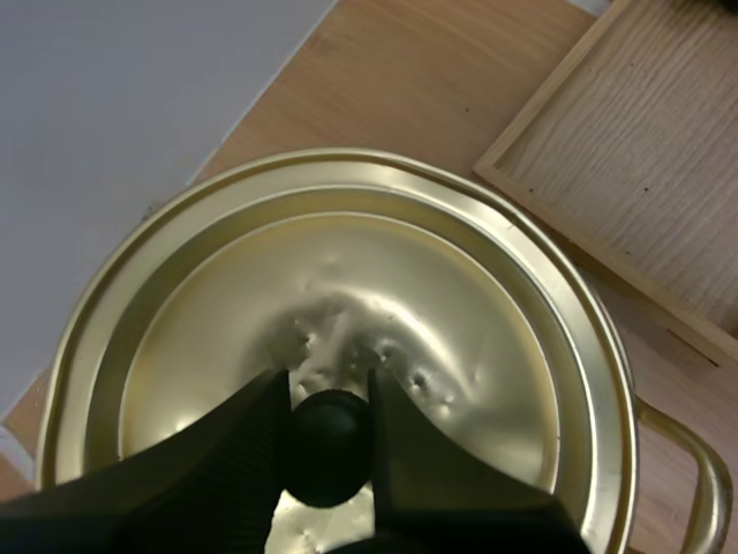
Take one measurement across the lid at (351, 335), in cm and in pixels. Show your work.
Physical size ≈ 16.1 cm
Endpoints: (79, 304), (624, 367)
Size in pixels = √((624 - 79)² + (367 - 304)²) = 549 px
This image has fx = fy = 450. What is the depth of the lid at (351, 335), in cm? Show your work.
Depth = focal length · physical size / size in pixels = 450 · 16.1 / 549 = 13.2 cm
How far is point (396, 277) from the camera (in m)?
0.142
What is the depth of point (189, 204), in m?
0.139
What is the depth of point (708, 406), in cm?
22.7
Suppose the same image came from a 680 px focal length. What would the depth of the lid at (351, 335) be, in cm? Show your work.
Depth = focal length · physical size / size in pixels = 680 · 16.1 / 549 = 19.9 cm
